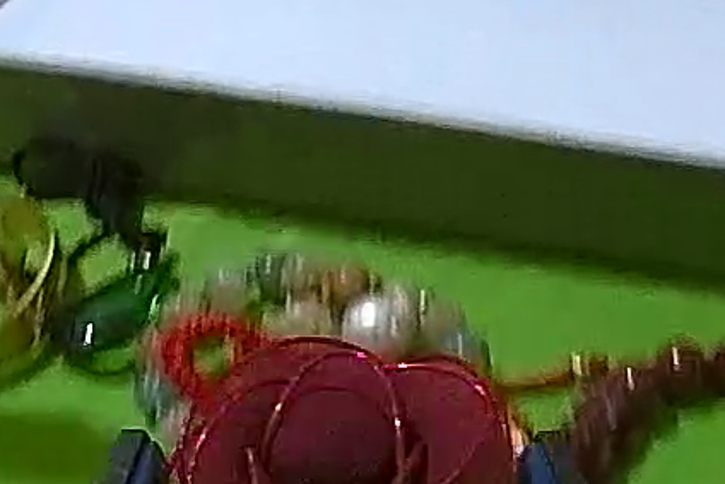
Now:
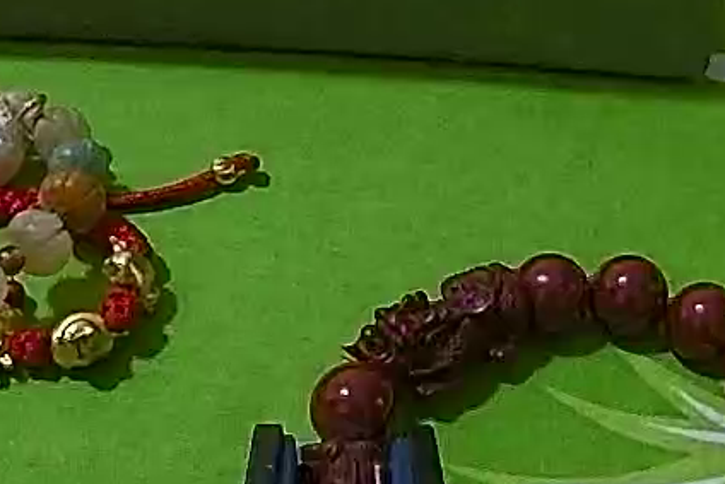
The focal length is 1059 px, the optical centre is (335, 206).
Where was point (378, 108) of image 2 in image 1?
[690, 318]
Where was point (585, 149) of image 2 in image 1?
out of view
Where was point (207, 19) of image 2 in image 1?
[550, 228]
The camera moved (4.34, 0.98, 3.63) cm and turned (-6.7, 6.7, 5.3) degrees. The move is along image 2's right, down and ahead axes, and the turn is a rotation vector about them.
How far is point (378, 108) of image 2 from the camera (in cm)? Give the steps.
Match in image 1: (690, 318)
Lens distortion: too large to triangulate
Estimated depth ≈ 19.1 cm
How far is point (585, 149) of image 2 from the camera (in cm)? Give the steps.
Match in image 1: out of view, so can't triangulate
Estimated depth ≈ 18.4 cm
